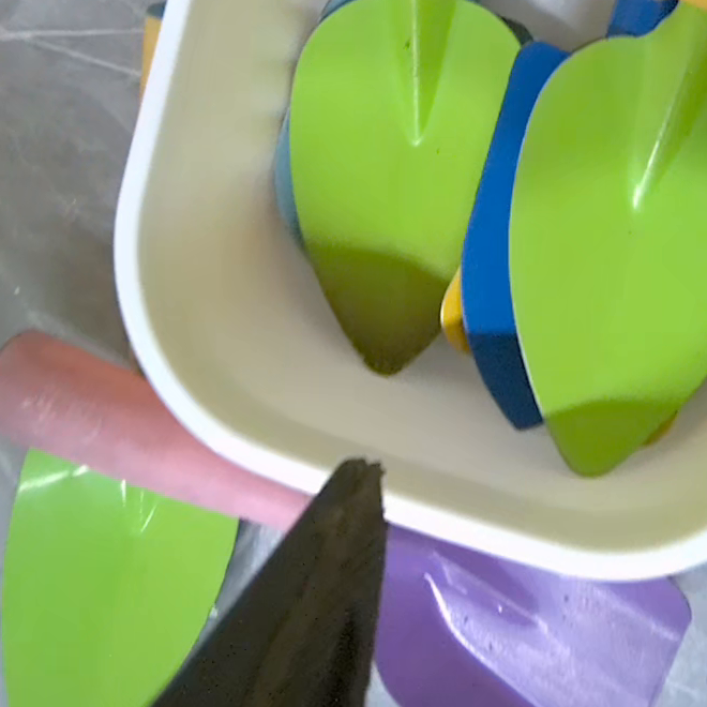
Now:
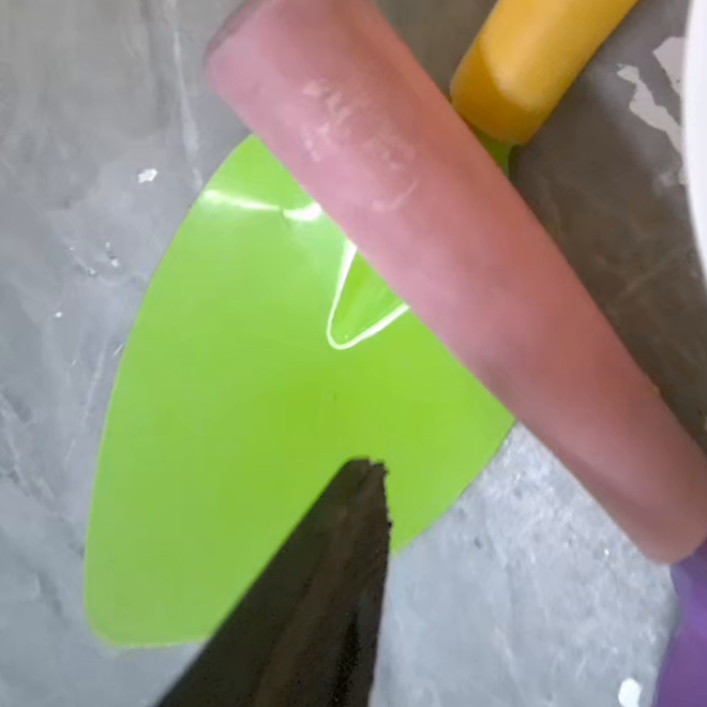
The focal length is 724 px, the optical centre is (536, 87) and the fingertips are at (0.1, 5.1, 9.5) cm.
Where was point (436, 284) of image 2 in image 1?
[132, 463]
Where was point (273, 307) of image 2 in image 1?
[87, 533]
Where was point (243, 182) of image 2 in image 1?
[39, 469]
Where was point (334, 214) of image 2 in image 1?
[74, 457]
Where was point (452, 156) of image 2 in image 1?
[118, 395]
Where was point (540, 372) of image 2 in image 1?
[208, 478]
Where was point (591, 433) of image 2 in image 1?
[251, 494]
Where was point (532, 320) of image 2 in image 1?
[192, 457]
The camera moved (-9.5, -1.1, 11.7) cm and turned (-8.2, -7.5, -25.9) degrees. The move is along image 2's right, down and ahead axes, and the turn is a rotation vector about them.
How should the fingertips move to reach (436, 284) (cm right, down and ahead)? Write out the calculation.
In image 1: (132, 463)
Lens distortion: small
With the camera's turn undone = (132, 463) rotated by (8.2, 7.5, 25.9) degrees = (174, 156)
Shift in x = 174 - 436 = -262 px
Pixels from centre = 174 - 536 = -362 px
Depth = (focal length * move right - pixels from centre * move ahead) / shift = (724 * (-9.5) - (-362) * 11.7) / (-262) = (-6878 - (-4235.4)) / (-262) = -2642.6 / (-262) = 10.1 cm
Right of the camera = (x - centre x) * depth / focal length = (436 - 536) * 10.1 / 724 = -1.4 cm
Down from the camera = (y - centre y) * depth / focal length = (284 - 87) * 10.1 / 724 = 2.7 cm
From the fingertips = (right, down, depth) - fingertips = (-1.4, 2.7, 10.1) - (0.1, 5.1, 9.5) = (-1.5, -2.4, 0.6) cm
If I closed now, would that point be between the fingertips? no
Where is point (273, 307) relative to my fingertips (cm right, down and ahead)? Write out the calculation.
In image 1: (87, 533)
Lens distortion: small, but non-square pixels can throw off triangulation
Depth ≈ 14.6 cm
Right of the camera ≈ -5.3 cm
Down from the camera ≈ 4.2 cm
From the fingertips = (right, down, depth) - fingertips = (-5.3, 4.2, 14.6) - (0.1, 5.1, 9.5) = (-5.4, -0.9, 5.1) cm
If I closed now, would that point be between the fingertips? no
